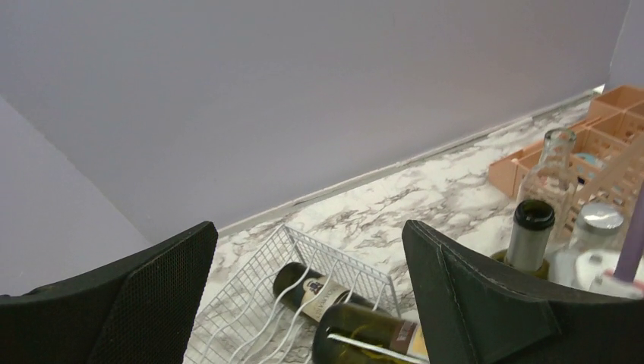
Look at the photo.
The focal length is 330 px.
If a depth cutoff kept only the closer of the wine bottle located at (307, 290) and the silver cap located at (600, 219), would the wine bottle located at (307, 290) be kept?
1: yes 2: no
2
If the camera's view of one object were obstructed by the other after lining them up, which would be getting obstructed, the silver cap located at (600, 219) or the wine bottle located at (307, 290)?
1: the wine bottle 2: the silver cap
1
Seen from the camera, does reaching the wine bottle located at (307, 290) from its left put the hand between the silver cap located at (600, 219) and the wine bottle located at (307, 290)?
1: no 2: yes
1
A caption banner slides in from one edge of the photo. From which edge, top or bottom, must it come to cover the silver cap located at (600, 219) before the wine bottle located at (307, 290)?
1: bottom 2: top
2
Which way would you flick the silver cap located at (600, 219), right or left from the camera's view, to widen its gap to the wine bottle located at (307, 290)?
1: left 2: right
2
